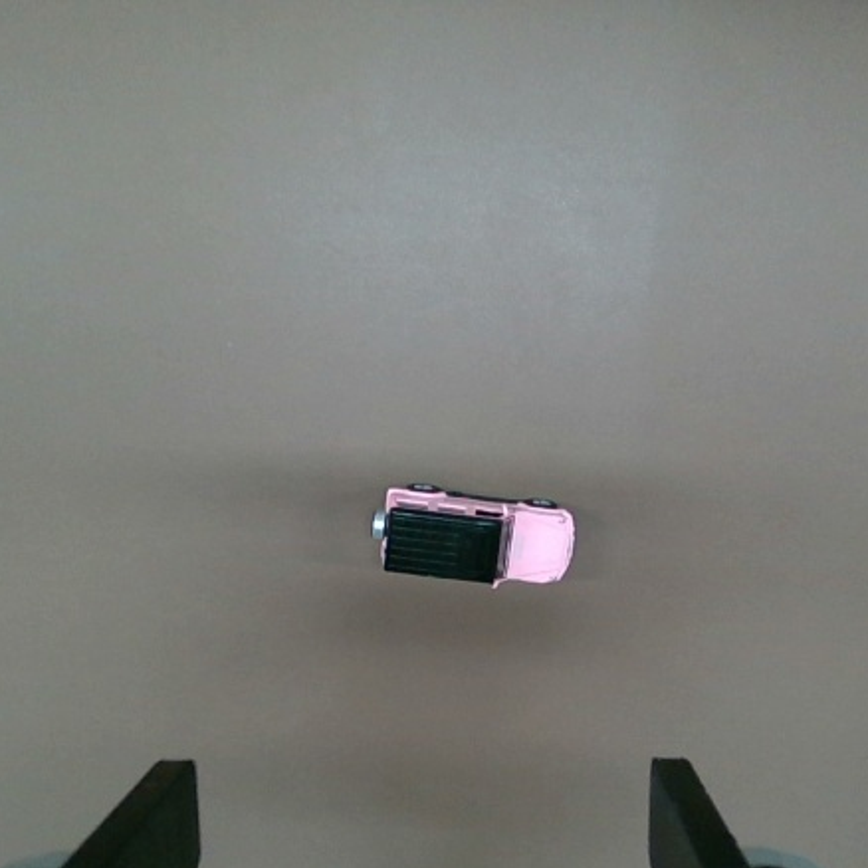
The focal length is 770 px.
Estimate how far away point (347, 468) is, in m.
0.522
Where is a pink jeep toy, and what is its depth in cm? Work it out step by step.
Pixel: (434, 534)
Opposite edges: (372, 524), (571, 549)
Size in the image = √((571 - 372)² + (549 - 524)²) = 201 px
Physical size ≈ 13.0 cm
Depth = focal length × physical size / size in the image = 770 × 13.0 / 201 = 49.8 cm
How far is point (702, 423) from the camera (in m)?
0.514
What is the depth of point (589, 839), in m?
0.575
